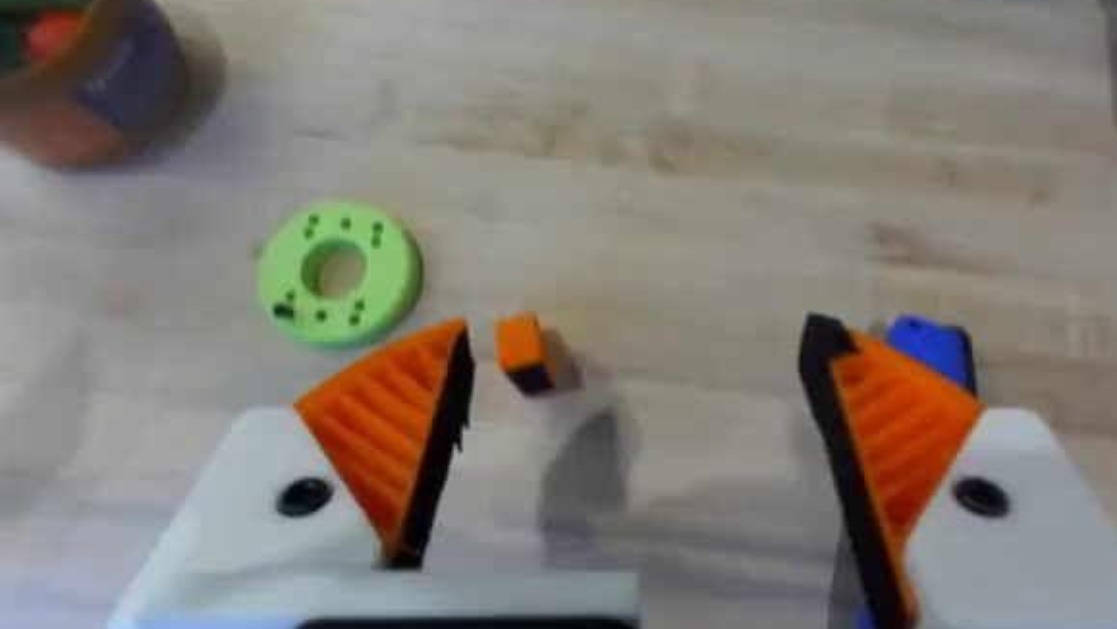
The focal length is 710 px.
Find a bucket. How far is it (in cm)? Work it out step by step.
Pixel: (91, 103)
Endpoints: (34, 158), (164, 15)
Apparent size = sqrt((164 - 34)**2 + (158 - 15)**2) = 193 px
Actual size ~ 11.1 cm
Distance = focal length * actual size / apparent size = 710 * 11.1 / 193 = 40.8 cm
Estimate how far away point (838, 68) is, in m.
0.469
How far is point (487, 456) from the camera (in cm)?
39.5
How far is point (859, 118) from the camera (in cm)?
45.8
